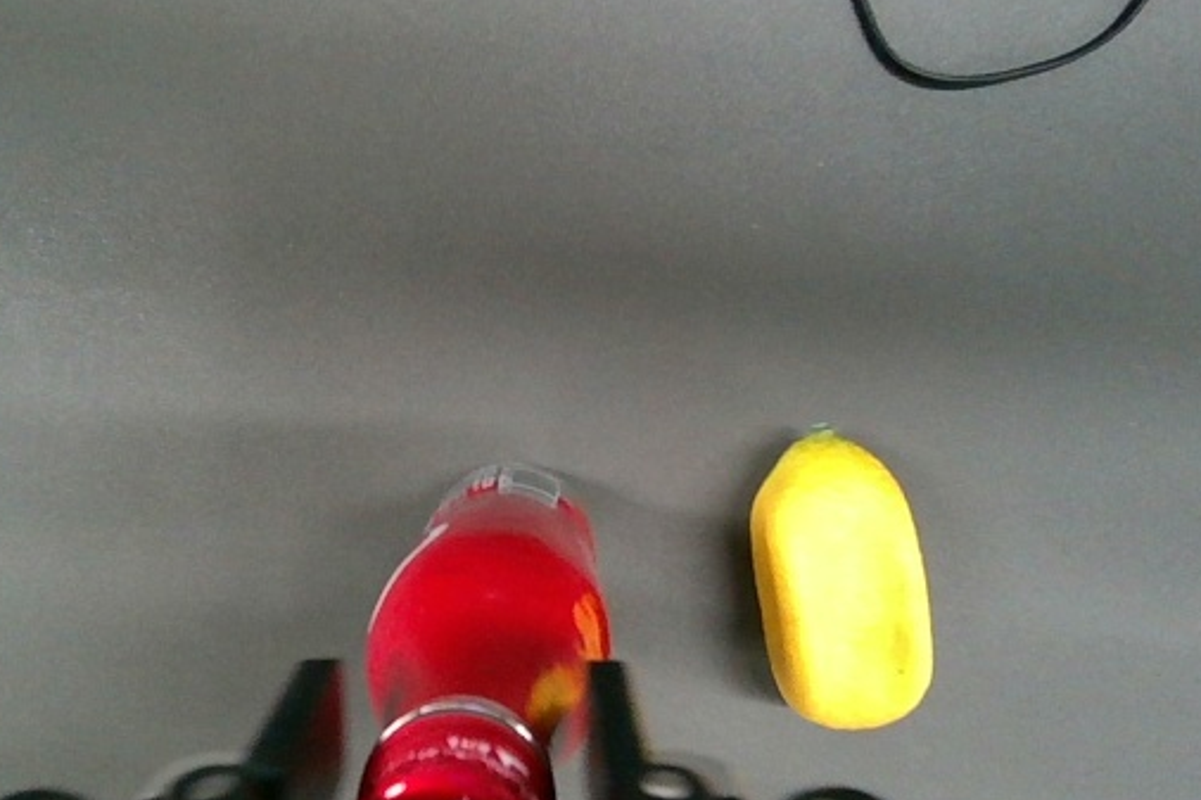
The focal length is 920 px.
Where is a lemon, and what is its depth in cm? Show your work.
Location: (841, 582)
Edge pixels: (814, 433), (867, 728)
Apparent span = √((867 − 814)² + (728 − 433)²) = 300 px
Actual span ≈ 8.4 cm
Distance from the camera = focal length × actual span ÷ apparent span = 920 × 8.4 ÷ 300 = 25.8 cm
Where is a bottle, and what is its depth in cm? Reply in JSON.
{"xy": [487, 625], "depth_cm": 16.1}
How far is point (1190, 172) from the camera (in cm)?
28.7
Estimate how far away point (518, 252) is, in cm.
29.2
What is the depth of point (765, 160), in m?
0.289
